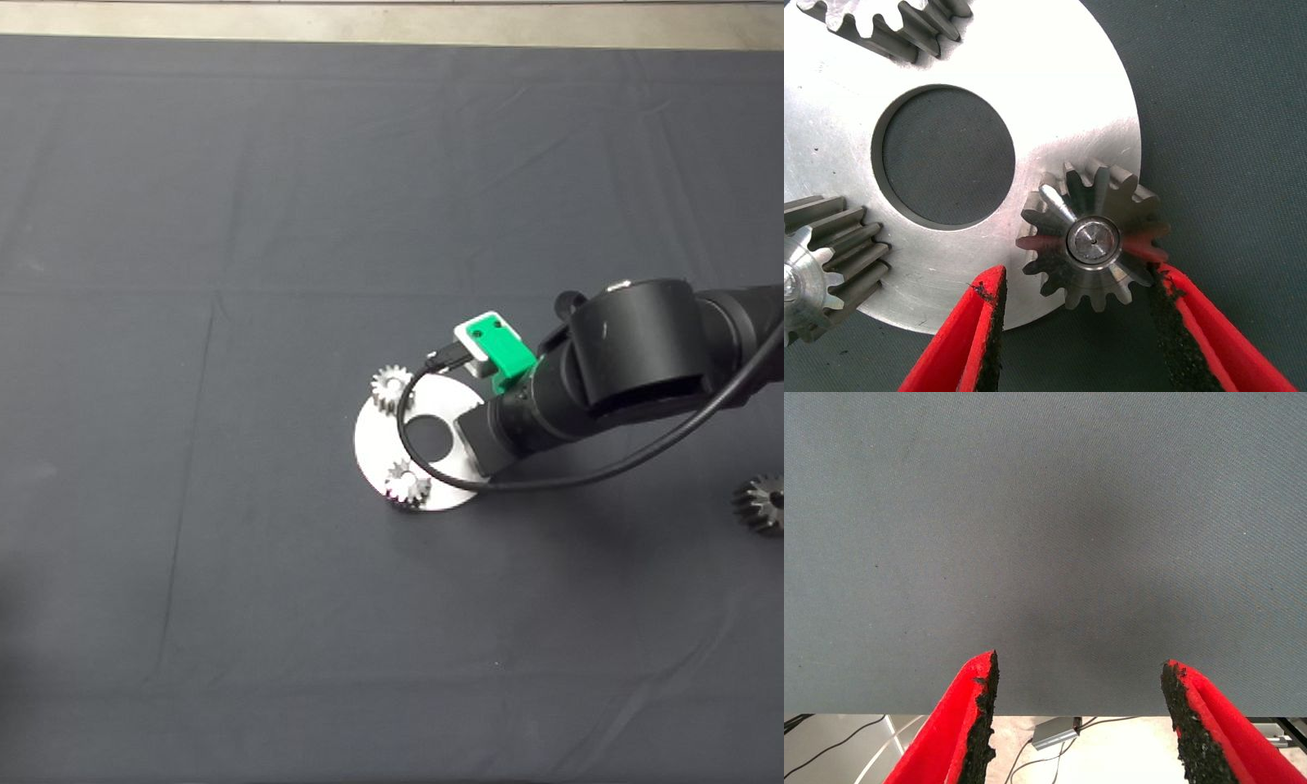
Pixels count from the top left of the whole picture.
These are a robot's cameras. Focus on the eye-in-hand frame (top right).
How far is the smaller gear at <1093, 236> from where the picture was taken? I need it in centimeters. Approx. 9 cm.
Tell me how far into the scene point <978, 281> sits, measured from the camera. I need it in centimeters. Approx. 8 cm.
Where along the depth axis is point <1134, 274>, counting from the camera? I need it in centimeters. Approx. 9 cm.
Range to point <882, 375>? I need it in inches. Approx. 5 in.
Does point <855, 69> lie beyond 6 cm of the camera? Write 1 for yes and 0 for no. 1
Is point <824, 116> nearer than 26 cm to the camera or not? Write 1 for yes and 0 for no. 1
